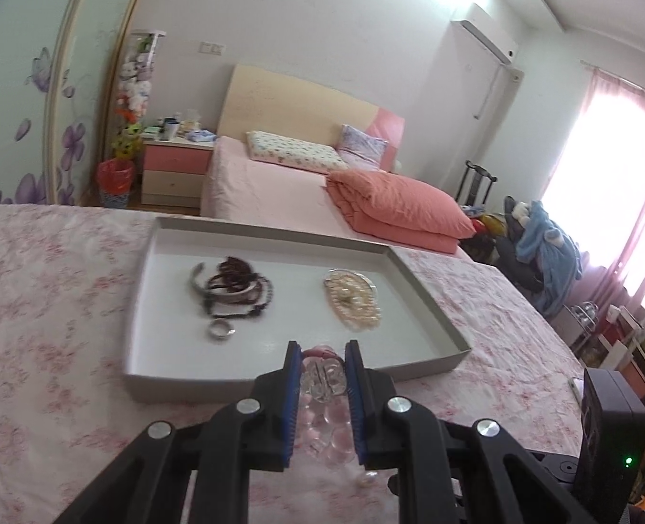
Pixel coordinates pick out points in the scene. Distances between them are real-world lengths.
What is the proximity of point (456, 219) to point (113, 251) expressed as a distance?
58.07 inches

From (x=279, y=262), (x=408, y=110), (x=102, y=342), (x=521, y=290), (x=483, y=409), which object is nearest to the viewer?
(x=102, y=342)

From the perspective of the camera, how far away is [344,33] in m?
1.730

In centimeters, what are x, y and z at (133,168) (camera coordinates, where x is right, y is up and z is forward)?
(-120.4, 61.6, 153.3)

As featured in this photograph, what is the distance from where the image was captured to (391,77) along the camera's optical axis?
2.062m

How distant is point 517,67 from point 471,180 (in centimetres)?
158.7

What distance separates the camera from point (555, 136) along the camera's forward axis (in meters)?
1.933

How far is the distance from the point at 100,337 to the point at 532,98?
3.515 m

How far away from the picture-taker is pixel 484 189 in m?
2.609

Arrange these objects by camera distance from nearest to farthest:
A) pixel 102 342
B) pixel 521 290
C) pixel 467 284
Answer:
pixel 102 342 < pixel 467 284 < pixel 521 290

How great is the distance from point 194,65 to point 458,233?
2.012 metres

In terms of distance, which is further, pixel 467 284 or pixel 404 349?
pixel 467 284

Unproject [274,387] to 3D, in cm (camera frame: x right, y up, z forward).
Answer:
(-1.6, -4.1, 8.8)

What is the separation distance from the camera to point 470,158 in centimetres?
284.0

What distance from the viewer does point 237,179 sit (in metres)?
1.367

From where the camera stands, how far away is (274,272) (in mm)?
337

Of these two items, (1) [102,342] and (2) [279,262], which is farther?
(2) [279,262]

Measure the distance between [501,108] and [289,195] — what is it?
9.039 feet

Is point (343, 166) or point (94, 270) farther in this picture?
point (343, 166)

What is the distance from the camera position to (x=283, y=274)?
0.339 m

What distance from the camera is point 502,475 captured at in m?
0.042

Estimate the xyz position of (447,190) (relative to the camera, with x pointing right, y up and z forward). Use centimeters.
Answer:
(138.1, 81.4, 299.9)

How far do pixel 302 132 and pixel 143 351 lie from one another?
2.156 m
